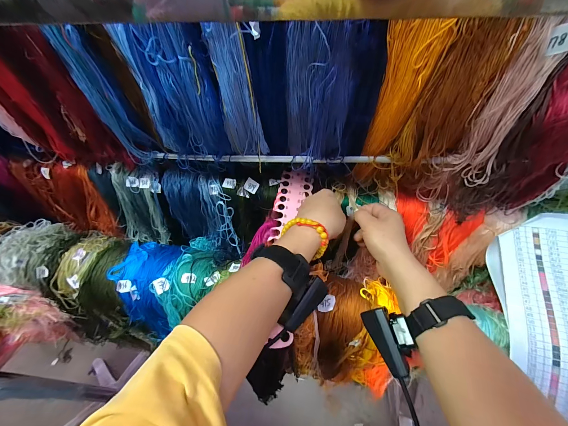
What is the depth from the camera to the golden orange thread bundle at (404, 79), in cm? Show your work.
Edge pixels: (413, 19), (385, 154)
Real size parallel to the image plane ≈ 14.7 cm
Size in pixels = √((413 - 385)² + (154 - 19)²) = 138 px
Focal length ≈ 250 px
Distance from the camera = focal length · real size / size in pixels = 250 · 14.7 / 138 = 26.6 cm
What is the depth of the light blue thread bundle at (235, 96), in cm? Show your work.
Edge pixels: (219, 23), (250, 154)
Real size parallel to the image plane ≈ 16.7 cm
Size in pixels = √((250 - 219)² + (154 - 23)²) = 135 px
Distance from the camera = focal length · real size / size in pixels = 250 · 16.7 / 135 = 30.9 cm
